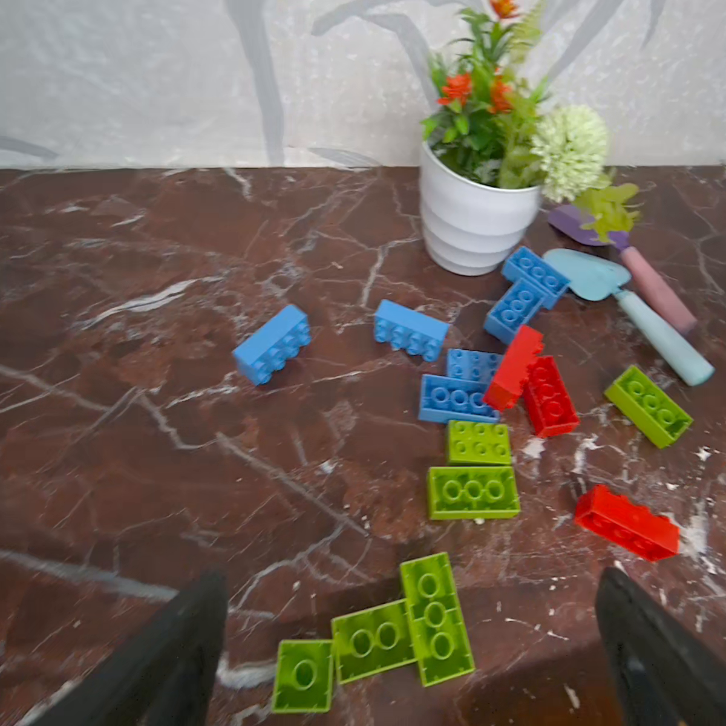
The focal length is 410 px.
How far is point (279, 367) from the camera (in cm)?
35.1
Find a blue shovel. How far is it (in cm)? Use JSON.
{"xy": [600, 278], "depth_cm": 42.4}
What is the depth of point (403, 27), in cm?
43.3
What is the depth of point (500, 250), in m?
0.40
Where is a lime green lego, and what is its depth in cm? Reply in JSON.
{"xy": [656, 414], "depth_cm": 35.8}
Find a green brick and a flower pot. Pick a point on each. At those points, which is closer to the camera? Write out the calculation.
Green brick: pixel (301, 694), depth ≈ 23.3 cm
Flower pot: pixel (475, 220), depth ≈ 36.3 cm
Comparison: 23.3 < 36.3
Answer: green brick
